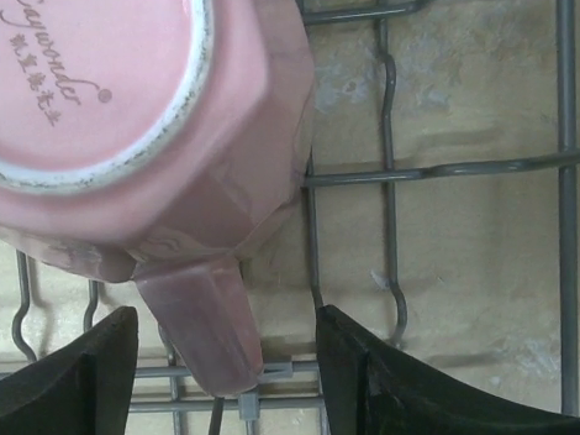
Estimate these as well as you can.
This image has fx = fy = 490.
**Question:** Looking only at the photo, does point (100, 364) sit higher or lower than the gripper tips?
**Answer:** In the photo, point (100, 364) appears lower than the gripper tips.

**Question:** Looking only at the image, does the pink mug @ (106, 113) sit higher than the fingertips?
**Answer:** Yes.

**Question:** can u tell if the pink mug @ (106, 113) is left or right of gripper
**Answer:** Left for the pink mug @ (106, 113).

